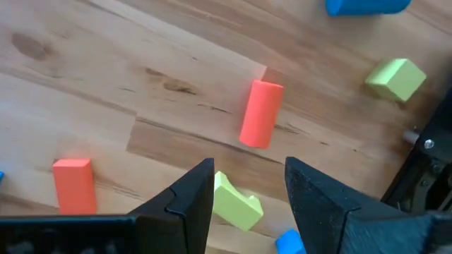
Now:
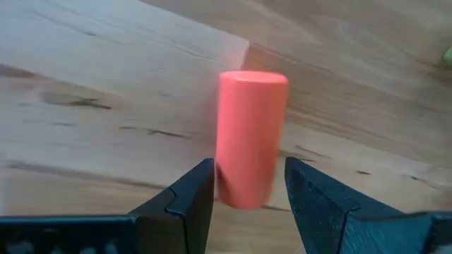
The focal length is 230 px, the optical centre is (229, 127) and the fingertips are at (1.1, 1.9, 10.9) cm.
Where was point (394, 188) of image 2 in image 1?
[343, 156]
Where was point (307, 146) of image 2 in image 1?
[293, 124]
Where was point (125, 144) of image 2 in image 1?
[198, 114]
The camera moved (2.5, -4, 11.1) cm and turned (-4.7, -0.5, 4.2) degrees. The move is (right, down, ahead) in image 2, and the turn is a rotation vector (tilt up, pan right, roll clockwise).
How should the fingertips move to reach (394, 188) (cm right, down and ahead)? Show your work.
Same point in image 1: (343, 156)
Lens distortion: small
With the camera's turn undone = (343, 156) rotated by (4.7, 0.5, -4.2) degrees = (346, 129)
Parallax in y = 129 − 188 = -59 px
Pixels from centre = 129 − 127 = 2 px
Depth = (focal length × move down − pixels from centre × move ahead) ÷ parallax = (230 × (-4) − 2 × 11.1) ÷ (-59) = (-920 − 22.2) ÷ (-59) = -942.2 ÷ (-59) = 16.0 cm
Right of the camera = (x − centre x) × depth ÷ focal length = (394 − 229) × 16.0 ÷ 230 = 11.5 cm
Down from the camera = (y − centre y) × depth ÷ focal length = (188 − 127) × 16.0 ÷ 230 = 4.2 cm
From the fingertips = (right, down, depth) − fingertips = (11.5, 4.2, 16.0) − (1.1, 1.9, 10.9) = (10.4, 2.3, 5.1) cm
Would closing now pinch that exact spot? no
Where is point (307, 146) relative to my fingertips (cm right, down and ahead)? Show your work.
Same point in image 1: (293, 124)
Lens distortion: small
With the camera's turn undone = (293, 124) rotated by (4.7, 0.5, -4.2) degrees = (294, 100)
Parallax in y = 100 − 146 = -46 px
Pixels from centre = 100 − 127 = -27 px
Depth = (focal length × move down − pixels from centre × move ahead) ÷ parallax = (230 × (-4) − (-27) × 11.1) ÷ (-46) = (-920 − (-299.7)) ÷ (-46) = -620.3 ÷ (-46) = 13.5 cm
Right of the camera = (x − centre x) × depth ÷ focal length = (307 − 229) × 13.5 ÷ 230 = 4.6 cm
Down from the camera = (y − centre y) × depth ÷ focal length = (146 − 127) × 13.5 ÷ 230 = 1.1 cm
From the fingertips = (right, down, depth) − fingertips = (4.6, 1.1, 13.5) − (1.1, 1.9, 10.9) = (3.5, -0.8, 2.6) cm
Would closing now pinch that exact spot? no
